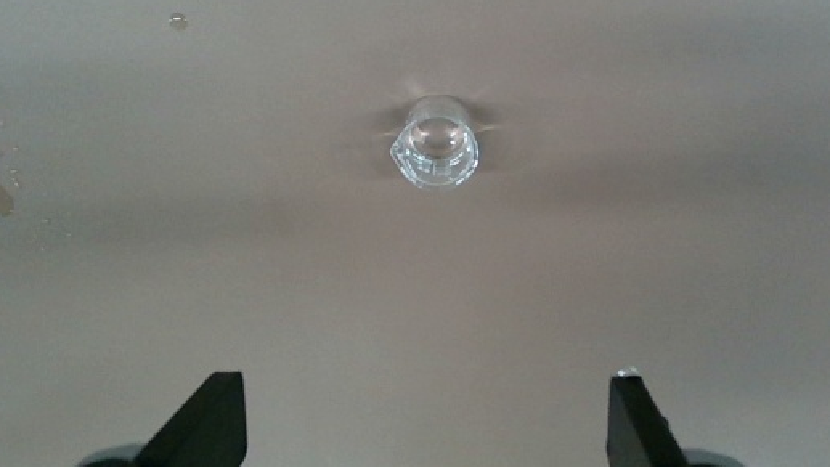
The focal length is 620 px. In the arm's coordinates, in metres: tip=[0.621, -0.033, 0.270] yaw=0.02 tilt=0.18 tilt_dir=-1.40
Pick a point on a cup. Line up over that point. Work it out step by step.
Cup: pixel (434, 142)
Spot straight below the gripper: (440, 134)
Gap right in the image ≈ -0.005 m
Gap up in the image ≈ -0.005 m
Image right, in the arm's axes = (cos(yaw), sin(yaw)) = (cos(0.02), sin(0.02)) = (1.000, 0.020)
Image up, in the arm's axes = (-sin(yaw), cos(yaw)) = (-0.020, 1.000)
Move = gap right × image right + gap up × image up = -0.005 × (1.000, 0.020) + (-0.005) × (-0.020, 1.000) = (-0.005, -0.005) m
Goal = tip + move = (0.621, -0.033) + (-0.005, -0.005) = (0.616, -0.038) m
Length of the move = √((-0.005)² + (-0.005)²) = 0.007 m
Already lined up (within 0.02 m)? 0.007 < 0.02, so yes
